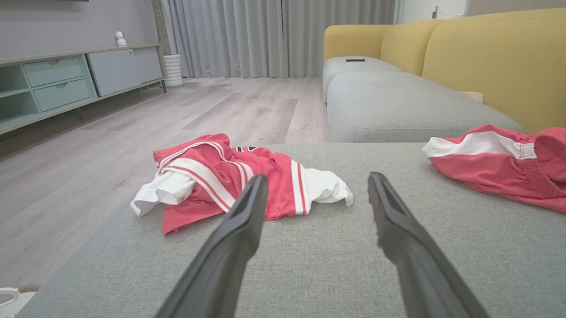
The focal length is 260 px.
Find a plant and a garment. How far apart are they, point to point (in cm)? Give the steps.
Plant: pixel (157, 5), depth ~ 290.8 cm
Garment: pixel (548, 170), depth ~ 32.9 cm
Gap in the image plane ~ 278.9 cm
Depth gap = 290.8 - 32.9 = 257.9 cm
Total distance = sqrt(gap in the image plane**2 + depth gap**2) = sqrt(278.9**2 + 257.9**2) = 379.9 cm
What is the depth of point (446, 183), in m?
0.37
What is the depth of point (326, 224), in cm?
30.3
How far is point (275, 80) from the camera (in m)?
3.54
